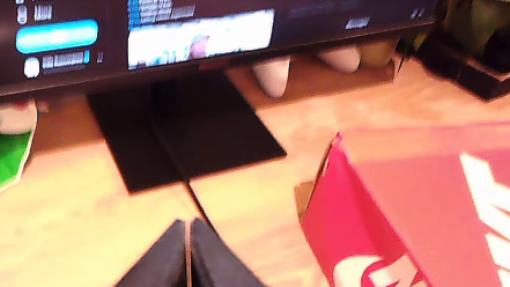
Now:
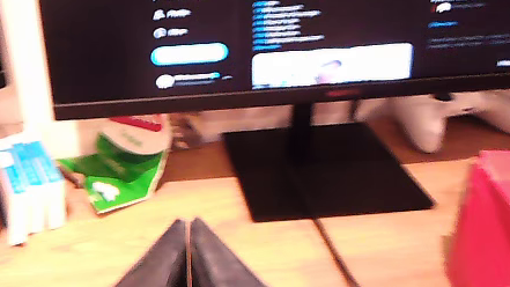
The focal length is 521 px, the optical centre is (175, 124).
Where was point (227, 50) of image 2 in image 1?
[99, 31]
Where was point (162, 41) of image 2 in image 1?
[26, 25]
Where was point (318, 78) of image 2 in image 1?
[190, 53]
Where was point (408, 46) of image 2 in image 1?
[270, 14]
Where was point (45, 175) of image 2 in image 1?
out of view
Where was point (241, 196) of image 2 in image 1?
[113, 165]
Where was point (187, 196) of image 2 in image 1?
[59, 172]
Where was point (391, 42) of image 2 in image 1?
[255, 10]
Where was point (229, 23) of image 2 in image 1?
[101, 2]
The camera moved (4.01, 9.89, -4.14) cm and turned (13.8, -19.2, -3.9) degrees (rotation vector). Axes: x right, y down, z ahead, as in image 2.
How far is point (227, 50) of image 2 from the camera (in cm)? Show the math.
Same point in image 1: (99, 31)
Lens distortion: small
With the camera's turn undone = (99, 31) rotated by (-13.8, 19.2, 3.9) degrees = (278, 159)
Parallax in y = 159 - 50 = 109 px
Pixels from centre = 159 - 124 = 35 px
Depth = (focal length * move down - pixels from centre * move ahead) / parallax = (521 * 9.89 - 35 * (-4.14)) / 109 = (5152.69 - (-144.9)) / 109 = 5297.59 / 109 = 48.6 cm
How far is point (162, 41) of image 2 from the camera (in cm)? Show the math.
Same point in image 1: (26, 25)
Lens distortion: small
With the camera's turn undone = (26, 25) rotated by (-13.8, 19.2, 3.9) degrees = (209, 150)
Parallax in y = 150 - 41 = 109 px
Pixels from centre = 150 - 124 = 26 px
Depth = (focal length * move down - pixels from centre * move ahead) / parallax = (521 * 9.89 - 26 * (-4.14)) / 109 = (5152.69 - (-107.64)) / 109 = 5260.33 / 109 = 48.3 cm
